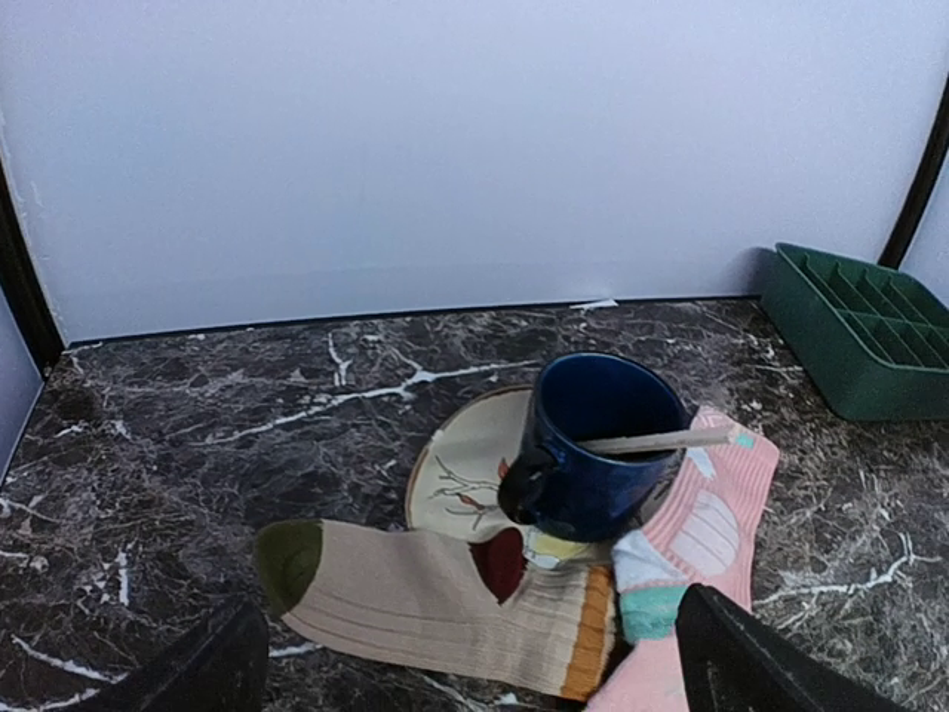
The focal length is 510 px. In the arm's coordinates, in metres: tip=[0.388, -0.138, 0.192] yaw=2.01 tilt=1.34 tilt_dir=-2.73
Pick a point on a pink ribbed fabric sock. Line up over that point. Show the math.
Pink ribbed fabric sock: pixel (700, 534)
Going straight down, the gripper lands: below the picture
Gap right in the picture ≈ 0.149 m
Gap up in the picture ≈ 0.106 m
Picture right, in the arm's axes = (cos(yaw), sin(yaw)) = (cos(2.01), sin(2.01)) = (-0.425, 0.905)
Picture up, in the arm's axes = (-sin(yaw), cos(yaw)) = (-0.905, -0.425)
Move = gap right × picture right + gap up × picture up = 0.149 × (-0.425, 0.905) + 0.106 × (-0.905, -0.425) = (-0.159, 0.090) m
New position = tip + move = (0.388, -0.138) + (-0.159, 0.090) = (0.229, -0.048) m
Distance to move = √((-0.159)² + 0.090²) = 0.183 m
Lined up to begin with (within 0.02 m)? 0.183 ≥ 0.02, so no
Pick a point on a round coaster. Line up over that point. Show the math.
Round coaster: pixel (460, 470)
Going straight down, the gripper lands: below the picture
Gap right in the picture ≈ 0.011 m
Gap up in the picture ≈ 0.176 m
Picture right, in the arm's axes = (cos(yaw), sin(yaw)) = (cos(2.01), sin(2.01)) = (-0.425, 0.905)
Picture up, in the arm's axes = (-sin(yaw), cos(yaw)) = (-0.905, -0.425)
Move = gap right × picture right + gap up × picture up = 0.011 × (-0.425, 0.905) + 0.176 × (-0.905, -0.425) = (-0.164, -0.065) m
New position = tip + move = (0.388, -0.138) + (-0.164, -0.065) = (0.224, -0.203) m
Distance to move = √((-0.164)² + (-0.065)²) = 0.176 m
Lined up to begin with (within 0.02 m)? 0.176 ≥ 0.02, so no
